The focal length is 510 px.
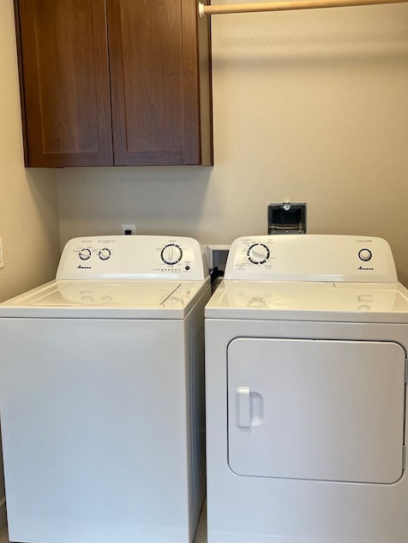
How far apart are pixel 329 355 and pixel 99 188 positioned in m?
1.47

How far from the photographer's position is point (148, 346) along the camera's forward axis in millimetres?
1704

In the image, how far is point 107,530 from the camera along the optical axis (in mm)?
1854

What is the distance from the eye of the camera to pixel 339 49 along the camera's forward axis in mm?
2226

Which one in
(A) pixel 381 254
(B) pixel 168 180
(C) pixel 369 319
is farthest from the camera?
(B) pixel 168 180

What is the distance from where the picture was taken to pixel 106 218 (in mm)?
2553

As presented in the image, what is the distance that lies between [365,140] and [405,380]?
1.17 metres

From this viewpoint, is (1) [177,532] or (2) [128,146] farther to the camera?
(2) [128,146]

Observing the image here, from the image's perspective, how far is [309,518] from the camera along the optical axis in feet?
5.64

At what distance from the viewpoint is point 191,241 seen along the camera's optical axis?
2195mm

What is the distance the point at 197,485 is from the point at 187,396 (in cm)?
46

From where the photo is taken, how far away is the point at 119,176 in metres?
2.50

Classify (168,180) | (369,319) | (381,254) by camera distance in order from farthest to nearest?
(168,180) > (381,254) > (369,319)

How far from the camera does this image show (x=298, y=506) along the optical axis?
1717 mm

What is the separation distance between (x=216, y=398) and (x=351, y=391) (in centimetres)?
44

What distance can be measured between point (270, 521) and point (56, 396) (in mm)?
854

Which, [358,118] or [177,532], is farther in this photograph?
[358,118]

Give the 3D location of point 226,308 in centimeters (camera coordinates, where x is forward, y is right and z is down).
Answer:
(166, 7, 12)

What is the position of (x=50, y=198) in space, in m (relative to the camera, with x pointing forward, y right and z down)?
(2.48, -0.75, -0.36)

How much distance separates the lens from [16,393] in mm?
1827

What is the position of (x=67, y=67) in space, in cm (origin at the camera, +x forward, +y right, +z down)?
(211, -57, -86)

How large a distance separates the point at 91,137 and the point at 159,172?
16.5 inches

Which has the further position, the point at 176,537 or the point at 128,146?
the point at 128,146
